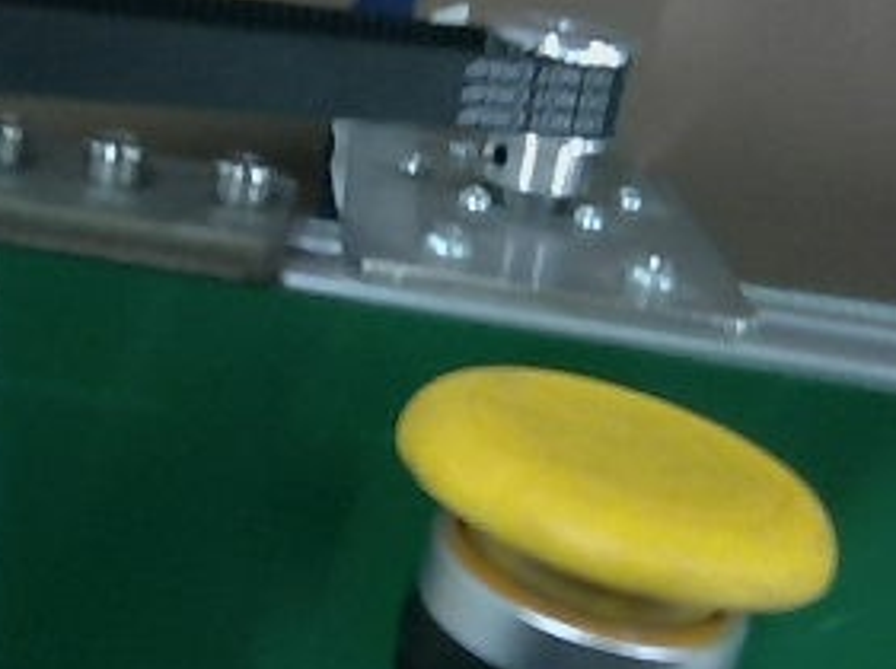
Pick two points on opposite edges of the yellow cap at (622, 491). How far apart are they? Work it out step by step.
Real span ≈ 4.3 cm
Edges: (398, 423), (834, 557)
Span in the image = √((834 − 398)² + (557 − 423)²) = 456 px
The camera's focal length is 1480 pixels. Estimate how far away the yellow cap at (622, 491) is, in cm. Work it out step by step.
Depth = focal length × real span / span in the image = 1480 × 4.3 / 456 = 14.0 cm
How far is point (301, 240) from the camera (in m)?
0.170
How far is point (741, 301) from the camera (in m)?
0.175
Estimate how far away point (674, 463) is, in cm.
14.3
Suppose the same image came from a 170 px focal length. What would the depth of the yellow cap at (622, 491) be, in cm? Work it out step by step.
Depth = focal length × real span / span in the image = 170 × 4.3 / 456 = 1.6 cm
